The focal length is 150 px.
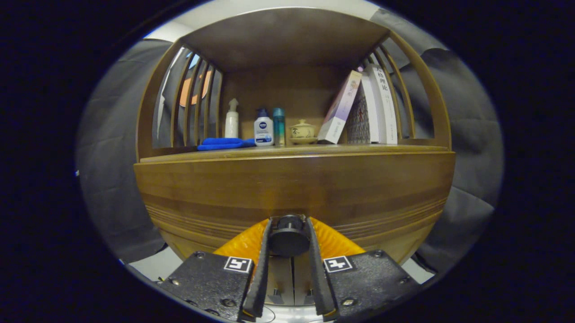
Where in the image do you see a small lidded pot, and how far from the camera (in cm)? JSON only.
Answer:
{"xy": [301, 131], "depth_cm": 40.1}

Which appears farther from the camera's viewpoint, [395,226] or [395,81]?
[395,81]

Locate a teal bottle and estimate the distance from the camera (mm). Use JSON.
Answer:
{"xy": [279, 127], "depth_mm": 456}

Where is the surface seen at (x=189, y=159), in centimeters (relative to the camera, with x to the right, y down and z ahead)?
(-11.8, -0.6, 13.8)

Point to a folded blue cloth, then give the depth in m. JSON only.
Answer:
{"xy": [224, 144], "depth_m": 0.344}

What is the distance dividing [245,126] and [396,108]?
484 millimetres

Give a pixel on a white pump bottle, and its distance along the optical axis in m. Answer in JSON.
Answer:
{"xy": [232, 120], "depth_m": 0.433}

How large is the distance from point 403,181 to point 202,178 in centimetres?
23.1

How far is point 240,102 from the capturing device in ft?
1.536

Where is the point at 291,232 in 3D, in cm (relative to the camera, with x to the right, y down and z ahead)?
(0.0, 6.2, 10.2)

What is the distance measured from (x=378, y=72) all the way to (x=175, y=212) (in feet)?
1.877

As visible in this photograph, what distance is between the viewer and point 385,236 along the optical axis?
0.466 feet

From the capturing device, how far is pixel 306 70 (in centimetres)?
44.5

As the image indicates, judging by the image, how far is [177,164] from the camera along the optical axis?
13.6cm

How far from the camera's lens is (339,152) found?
5.23 inches

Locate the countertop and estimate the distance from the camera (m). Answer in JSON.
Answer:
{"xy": [287, 152], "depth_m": 0.137}

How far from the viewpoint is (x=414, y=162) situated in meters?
0.126

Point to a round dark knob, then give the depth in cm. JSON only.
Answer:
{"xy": [289, 237], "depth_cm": 10.2}

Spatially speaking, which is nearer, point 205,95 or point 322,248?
point 322,248

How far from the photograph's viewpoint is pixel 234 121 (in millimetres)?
439

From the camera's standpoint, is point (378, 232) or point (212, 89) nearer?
point (378, 232)

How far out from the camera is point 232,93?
0.461m

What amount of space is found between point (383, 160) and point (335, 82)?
1.593 ft
